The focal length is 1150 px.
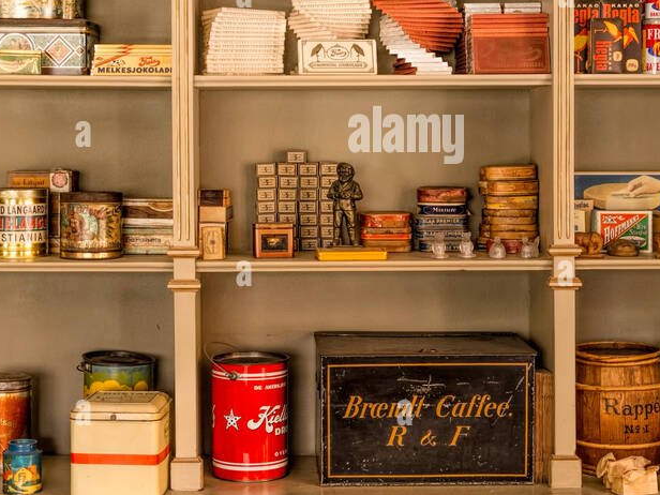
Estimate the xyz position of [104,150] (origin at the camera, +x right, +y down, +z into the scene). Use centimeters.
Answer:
(-67, -29, 346)

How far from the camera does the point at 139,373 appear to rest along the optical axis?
10.9ft

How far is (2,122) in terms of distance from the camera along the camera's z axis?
346 centimetres

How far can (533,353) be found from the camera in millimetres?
3084

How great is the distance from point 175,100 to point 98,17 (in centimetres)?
54

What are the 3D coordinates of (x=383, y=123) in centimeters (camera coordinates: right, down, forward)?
(16, -37, 342)

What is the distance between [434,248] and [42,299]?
3.93 ft

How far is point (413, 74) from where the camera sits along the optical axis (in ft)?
10.2

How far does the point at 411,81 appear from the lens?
3.03m

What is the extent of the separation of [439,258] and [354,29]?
0.68 metres

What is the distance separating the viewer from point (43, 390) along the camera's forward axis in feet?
11.5

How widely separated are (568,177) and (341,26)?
760 millimetres

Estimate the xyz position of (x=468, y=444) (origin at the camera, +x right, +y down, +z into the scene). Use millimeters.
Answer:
(371, 524, 3089)

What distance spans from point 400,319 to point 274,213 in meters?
0.50

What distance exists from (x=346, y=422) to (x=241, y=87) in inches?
37.2

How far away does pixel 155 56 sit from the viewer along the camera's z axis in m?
3.13

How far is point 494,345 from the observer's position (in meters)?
3.23

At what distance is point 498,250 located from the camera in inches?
123
